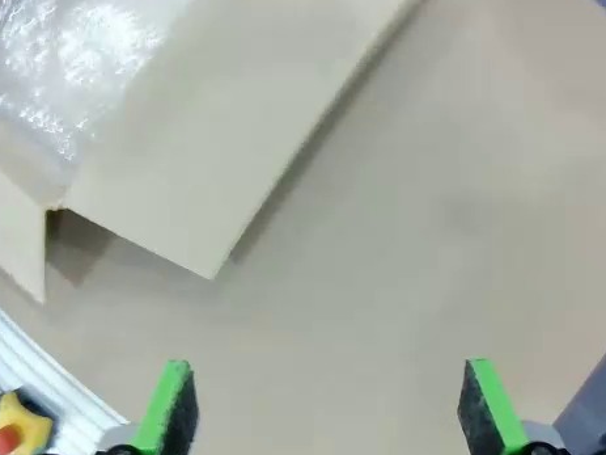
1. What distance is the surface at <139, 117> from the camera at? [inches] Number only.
12.2
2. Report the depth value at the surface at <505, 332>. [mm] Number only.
385
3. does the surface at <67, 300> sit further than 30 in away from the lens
No
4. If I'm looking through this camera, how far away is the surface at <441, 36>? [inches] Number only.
14.8
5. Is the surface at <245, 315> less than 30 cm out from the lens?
No
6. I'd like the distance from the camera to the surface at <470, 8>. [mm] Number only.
371
